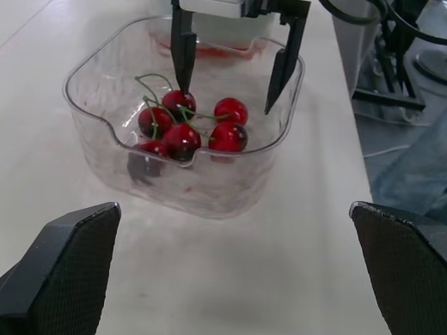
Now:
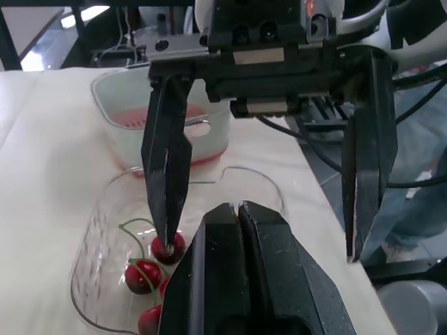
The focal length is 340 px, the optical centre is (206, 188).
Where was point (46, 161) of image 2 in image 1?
[88, 20]
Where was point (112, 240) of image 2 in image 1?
[128, 87]
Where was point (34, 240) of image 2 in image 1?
[59, 77]
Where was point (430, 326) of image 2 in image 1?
hidden
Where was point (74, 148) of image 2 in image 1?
[117, 15]
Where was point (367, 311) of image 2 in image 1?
hidden
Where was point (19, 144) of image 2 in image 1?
[67, 3]
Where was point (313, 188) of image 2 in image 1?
[343, 98]
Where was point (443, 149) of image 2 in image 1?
out of view
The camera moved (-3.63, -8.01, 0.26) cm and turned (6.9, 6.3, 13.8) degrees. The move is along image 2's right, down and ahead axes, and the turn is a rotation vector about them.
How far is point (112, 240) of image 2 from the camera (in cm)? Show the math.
Match in image 1: (128, 87)
Lens distortion: small
Without the rotation = (128, 87) rotated by (-6.9, -6.3, -13.8) degrees = (73, 153)
Shift in y = 153 − 240 = -87 px
Pixels from centre = 153 − 188 = -35 px
Depth = (focal length × move down − pixels from centre × move ahead) ÷ shift = (340 × (-8.01) − (-35) × 0.26) ÷ (-87) = (-2723.4 − (-9.1)) ÷ (-87) = -2714.3 ÷ (-87) = 31.2 cm
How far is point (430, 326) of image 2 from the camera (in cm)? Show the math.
Match in image 1: hidden, so can't triangulate
Depth ≈ 37.0 cm
